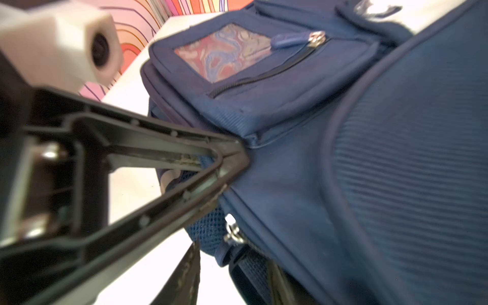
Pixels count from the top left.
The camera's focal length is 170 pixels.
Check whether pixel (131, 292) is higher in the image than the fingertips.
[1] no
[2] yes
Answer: 1
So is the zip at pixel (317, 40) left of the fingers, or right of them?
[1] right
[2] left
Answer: 1
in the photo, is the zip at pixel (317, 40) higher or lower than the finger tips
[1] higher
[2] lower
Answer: 1
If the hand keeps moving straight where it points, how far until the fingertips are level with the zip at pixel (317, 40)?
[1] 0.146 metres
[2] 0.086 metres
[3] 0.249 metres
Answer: 2
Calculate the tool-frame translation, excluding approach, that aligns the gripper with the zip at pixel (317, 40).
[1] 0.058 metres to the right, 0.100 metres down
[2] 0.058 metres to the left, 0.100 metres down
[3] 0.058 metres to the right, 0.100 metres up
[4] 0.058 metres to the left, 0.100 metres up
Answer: 3
